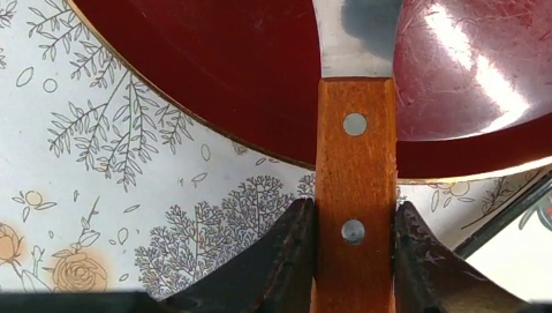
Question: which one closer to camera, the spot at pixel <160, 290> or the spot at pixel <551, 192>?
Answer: spot at pixel <551, 192>

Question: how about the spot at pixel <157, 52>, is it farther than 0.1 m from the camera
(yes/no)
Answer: Yes.

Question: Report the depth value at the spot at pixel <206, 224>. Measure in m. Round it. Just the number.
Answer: 0.24

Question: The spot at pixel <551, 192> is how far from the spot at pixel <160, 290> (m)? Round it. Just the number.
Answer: 0.19

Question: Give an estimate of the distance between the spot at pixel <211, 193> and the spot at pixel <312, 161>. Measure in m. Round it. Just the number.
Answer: 0.06

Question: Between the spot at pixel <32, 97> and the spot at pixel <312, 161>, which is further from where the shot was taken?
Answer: spot at pixel <32, 97>

